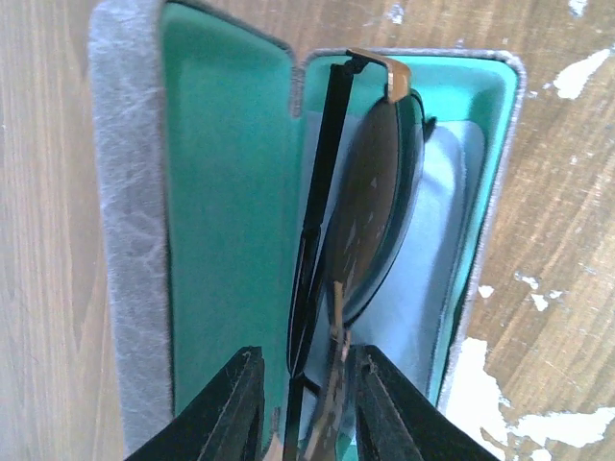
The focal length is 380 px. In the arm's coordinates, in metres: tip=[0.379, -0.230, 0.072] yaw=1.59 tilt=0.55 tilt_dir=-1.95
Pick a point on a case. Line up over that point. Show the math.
Case: pixel (208, 108)
Going straight down, the gripper lands at: (358, 317)
Gap right in the image ≈ -0.020 m
Gap up in the image ≈ 0.063 m
Image right, in the arm's axes = (cos(yaw), sin(yaw)) = (cos(1.59), sin(1.59)) = (-0.019, 1.000)
Image up, in the arm's axes = (-sin(yaw), cos(yaw)) = (-1.000, -0.019)
Move = gap right × image right + gap up × image up = -0.020 × (-0.019, 1.000) + 0.063 × (-1.000, -0.019) = (-0.063, -0.021) m
New position = tip + move = (0.379, -0.230) + (-0.063, -0.021) = (0.316, -0.251) m
Distance to move = √((-0.063)² + (-0.021)²) = 0.066 m
Lined up to begin with (within 0.02 m)? 0.066 ≥ 0.02, so no
